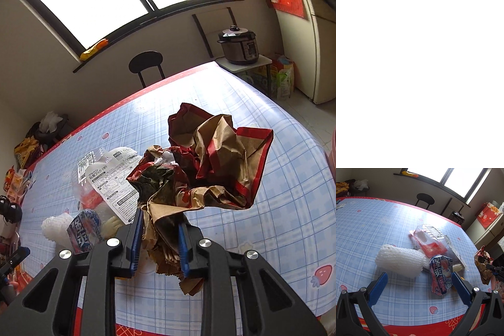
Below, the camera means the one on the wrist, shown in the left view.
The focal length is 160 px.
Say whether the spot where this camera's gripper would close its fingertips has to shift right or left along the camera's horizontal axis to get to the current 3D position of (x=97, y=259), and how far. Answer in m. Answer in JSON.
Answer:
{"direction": "left", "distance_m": 0.024}

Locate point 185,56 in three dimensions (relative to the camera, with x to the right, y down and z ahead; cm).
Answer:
(16.1, -94.0, 109.1)

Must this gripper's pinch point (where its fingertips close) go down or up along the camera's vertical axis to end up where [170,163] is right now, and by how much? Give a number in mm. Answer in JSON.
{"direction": "up", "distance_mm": 44}

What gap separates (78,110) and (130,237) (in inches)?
60.76

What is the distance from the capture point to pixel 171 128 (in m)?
0.169

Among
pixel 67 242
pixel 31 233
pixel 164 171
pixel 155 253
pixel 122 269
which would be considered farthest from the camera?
pixel 31 233

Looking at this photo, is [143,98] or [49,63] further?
[49,63]

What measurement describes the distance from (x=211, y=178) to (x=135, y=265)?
0.304 ft

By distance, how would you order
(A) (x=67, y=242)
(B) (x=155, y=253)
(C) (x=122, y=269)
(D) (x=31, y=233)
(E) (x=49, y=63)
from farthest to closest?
1. (E) (x=49, y=63)
2. (D) (x=31, y=233)
3. (A) (x=67, y=242)
4. (B) (x=155, y=253)
5. (C) (x=122, y=269)

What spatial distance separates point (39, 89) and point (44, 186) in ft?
3.661

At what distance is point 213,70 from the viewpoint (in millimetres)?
401

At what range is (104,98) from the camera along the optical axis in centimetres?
123.9

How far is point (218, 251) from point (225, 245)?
13.8cm

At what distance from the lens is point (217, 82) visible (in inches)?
14.15

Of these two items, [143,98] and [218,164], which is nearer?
[218,164]

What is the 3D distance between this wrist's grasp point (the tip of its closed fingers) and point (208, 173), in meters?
0.055

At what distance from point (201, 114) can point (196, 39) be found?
1.306 meters

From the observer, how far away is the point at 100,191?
0.246 meters

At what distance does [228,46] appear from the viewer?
795 millimetres

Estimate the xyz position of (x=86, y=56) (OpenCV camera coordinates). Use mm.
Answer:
(-622, -896, 900)

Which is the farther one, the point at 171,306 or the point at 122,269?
the point at 171,306

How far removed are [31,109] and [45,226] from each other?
1496mm

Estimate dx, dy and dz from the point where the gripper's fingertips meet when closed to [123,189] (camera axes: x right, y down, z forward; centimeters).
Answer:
(-6.3, -0.4, 11.7)

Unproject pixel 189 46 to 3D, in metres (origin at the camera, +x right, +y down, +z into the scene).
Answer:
(0.198, -1.003, 1.027)

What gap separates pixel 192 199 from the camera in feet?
0.399

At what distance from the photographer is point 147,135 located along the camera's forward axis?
36.4 centimetres

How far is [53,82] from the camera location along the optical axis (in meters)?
0.964
